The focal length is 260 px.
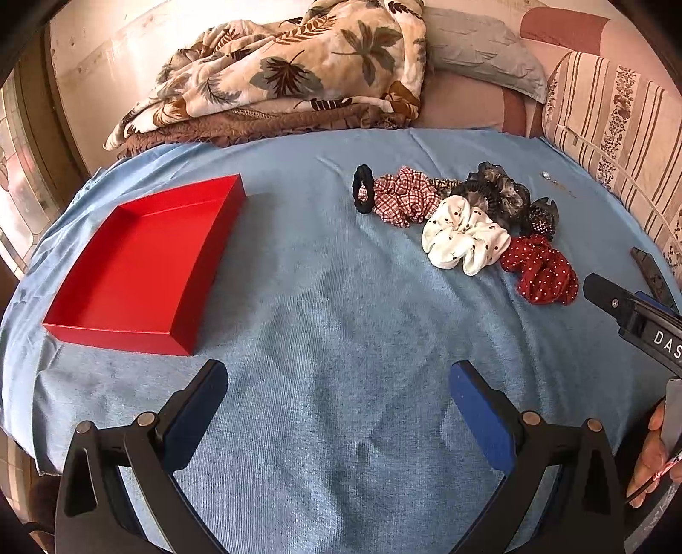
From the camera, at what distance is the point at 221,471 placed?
12.4 centimetres

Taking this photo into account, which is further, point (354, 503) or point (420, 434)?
point (420, 434)

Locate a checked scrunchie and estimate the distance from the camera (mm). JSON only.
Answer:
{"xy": [405, 200], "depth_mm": 255}

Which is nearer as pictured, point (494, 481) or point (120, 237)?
point (494, 481)

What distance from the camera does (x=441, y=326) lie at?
18.8cm

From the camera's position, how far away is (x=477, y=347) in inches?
6.77

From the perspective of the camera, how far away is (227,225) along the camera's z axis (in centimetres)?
26.7

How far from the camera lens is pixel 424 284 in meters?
0.216

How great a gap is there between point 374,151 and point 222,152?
312mm

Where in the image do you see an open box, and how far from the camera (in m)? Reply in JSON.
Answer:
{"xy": [141, 264], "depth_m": 0.250}

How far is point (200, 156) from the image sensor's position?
1.521 feet

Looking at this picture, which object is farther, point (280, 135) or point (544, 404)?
point (280, 135)

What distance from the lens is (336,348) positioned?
0.182 metres

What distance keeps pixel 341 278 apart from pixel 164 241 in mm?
232

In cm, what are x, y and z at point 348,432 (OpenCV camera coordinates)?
(0.6, 8.9, 14.2)

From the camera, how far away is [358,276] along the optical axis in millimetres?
227

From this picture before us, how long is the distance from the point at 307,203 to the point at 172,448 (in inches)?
11.54

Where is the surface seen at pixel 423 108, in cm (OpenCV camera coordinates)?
(20.0, -42.0, 49.0)

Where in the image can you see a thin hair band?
[363,188]

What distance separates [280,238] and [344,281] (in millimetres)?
91
